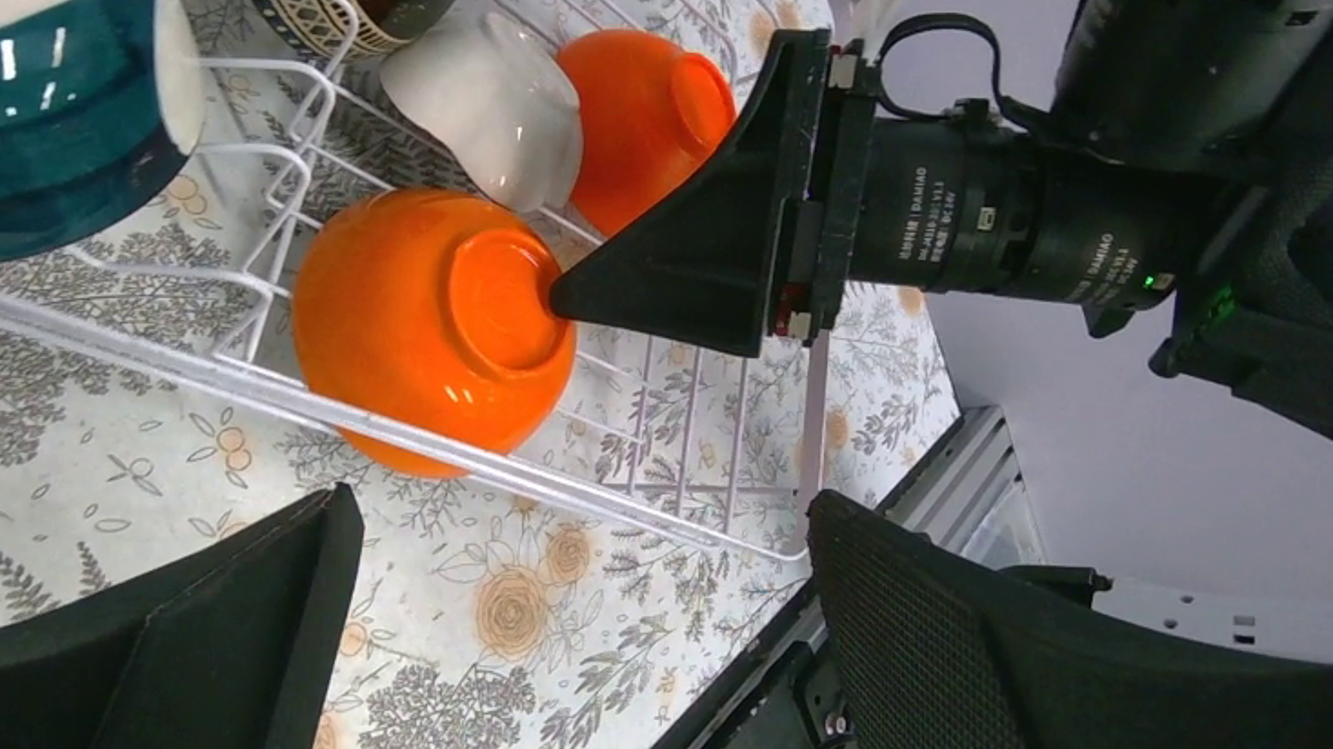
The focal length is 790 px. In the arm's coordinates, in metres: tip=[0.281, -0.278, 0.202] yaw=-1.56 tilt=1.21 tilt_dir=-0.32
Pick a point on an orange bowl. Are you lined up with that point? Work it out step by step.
Orange bowl: pixel (433, 340)
Where the gripper would land, going straight down: (246, 530)
Error right in the picture ≈ 0.031 m
Error up in the picture ≈ 0.062 m
Picture right, in the arm's axes = (cos(yaw), sin(yaw)) = (cos(-1.56), sin(-1.56)) = (0.011, -1.000)
Picture up, in the arm's axes = (-sin(yaw), cos(yaw)) = (1.000, 0.011)
Move = error right · picture right + error up · picture up = 0.031 · (0.011, -1.000) + 0.062 · (1.000, 0.011) = (0.062, -0.030) m
Target = tip + move = (0.281, -0.278) + (0.062, -0.030) = (0.343, -0.308) m
Distance to move = √(0.062² + (-0.030)²) = 0.069 m
Lined up (within 0.02 m)? 0.069 ≥ 0.02, so no
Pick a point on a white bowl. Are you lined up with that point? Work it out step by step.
White bowl: pixel (475, 82)
Where the gripper would land, going straight down: (246, 530)
Error right in the picture ≈ 0.045 m
Error up in the picture ≈ 0.168 m
Picture right, in the arm's axes = (cos(yaw), sin(yaw)) = (cos(-1.56), sin(-1.56)) = (0.011, -1.000)
Picture up, in the arm's axes = (-sin(yaw), cos(yaw)) = (1.000, 0.011)
Move = error right · picture right + error up · picture up = 0.045 · (0.011, -1.000) + 0.168 · (1.000, 0.011) = (0.168, -0.043) m
Target = tip + move = (0.281, -0.278) + (0.168, -0.043) = (0.449, -0.321) m
Distance to move = √(0.168² + (-0.043)²) = 0.173 m
Lined up (within 0.02 m)? 0.173 ≥ 0.02, so no
